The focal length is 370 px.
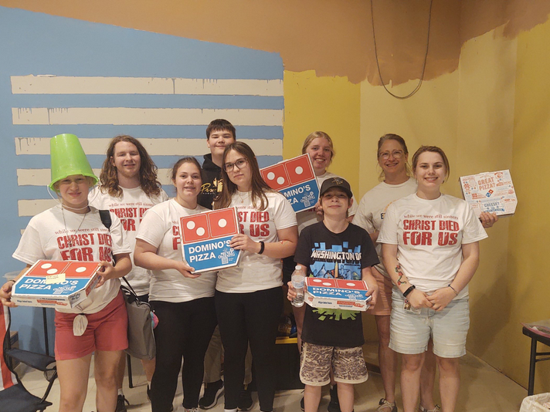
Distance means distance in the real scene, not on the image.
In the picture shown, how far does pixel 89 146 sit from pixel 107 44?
2.90 feet

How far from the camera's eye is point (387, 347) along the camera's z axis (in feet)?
7.97

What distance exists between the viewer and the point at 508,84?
9.72 ft

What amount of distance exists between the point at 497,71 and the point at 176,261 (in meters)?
2.95

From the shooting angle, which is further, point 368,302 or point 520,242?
point 520,242

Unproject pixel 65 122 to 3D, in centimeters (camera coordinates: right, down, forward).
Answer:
(-181, -72, 324)

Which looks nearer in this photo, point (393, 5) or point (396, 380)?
point (396, 380)

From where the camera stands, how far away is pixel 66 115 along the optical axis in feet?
10.6

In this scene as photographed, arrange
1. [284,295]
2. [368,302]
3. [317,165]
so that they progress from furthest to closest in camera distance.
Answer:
1. [284,295]
2. [317,165]
3. [368,302]

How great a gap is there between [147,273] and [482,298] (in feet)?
9.16

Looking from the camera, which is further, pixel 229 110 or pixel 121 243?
pixel 229 110

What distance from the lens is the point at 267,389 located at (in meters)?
2.20

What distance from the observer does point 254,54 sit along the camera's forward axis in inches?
132

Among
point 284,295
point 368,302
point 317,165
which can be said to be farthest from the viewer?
point 284,295

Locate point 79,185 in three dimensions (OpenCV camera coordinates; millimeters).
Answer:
(-984, -103, 1889)

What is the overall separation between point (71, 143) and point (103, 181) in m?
0.57

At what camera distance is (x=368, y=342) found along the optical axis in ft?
11.8

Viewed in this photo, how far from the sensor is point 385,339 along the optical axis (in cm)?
245

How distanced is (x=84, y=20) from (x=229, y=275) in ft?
8.55

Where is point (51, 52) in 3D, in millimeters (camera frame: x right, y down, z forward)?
(-1892, -1303, 3168)

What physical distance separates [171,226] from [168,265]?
0.22 metres

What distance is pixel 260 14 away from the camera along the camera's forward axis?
3.32m

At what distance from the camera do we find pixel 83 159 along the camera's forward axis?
1916mm
